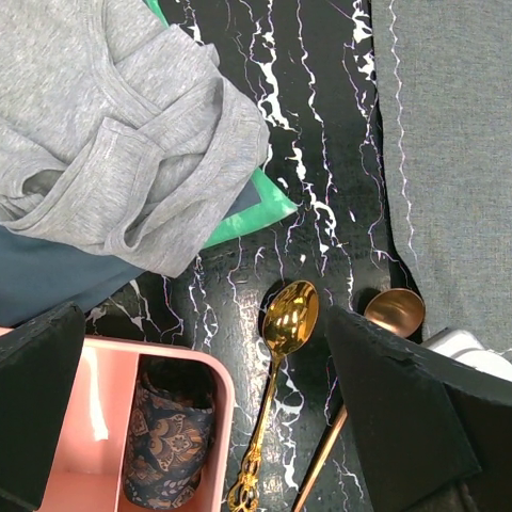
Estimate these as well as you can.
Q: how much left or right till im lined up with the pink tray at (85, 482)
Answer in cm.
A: Left by 9.7 cm
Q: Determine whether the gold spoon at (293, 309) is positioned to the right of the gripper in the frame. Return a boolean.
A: True
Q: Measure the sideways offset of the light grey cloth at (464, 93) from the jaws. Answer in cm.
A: Right by 23.8 cm
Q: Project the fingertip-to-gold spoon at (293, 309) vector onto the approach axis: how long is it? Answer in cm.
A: 10.0 cm
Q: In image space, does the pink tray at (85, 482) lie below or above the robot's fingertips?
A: Below
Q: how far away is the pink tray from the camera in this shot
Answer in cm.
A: 31.8 cm
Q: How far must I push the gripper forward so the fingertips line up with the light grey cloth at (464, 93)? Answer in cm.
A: 29.3 cm
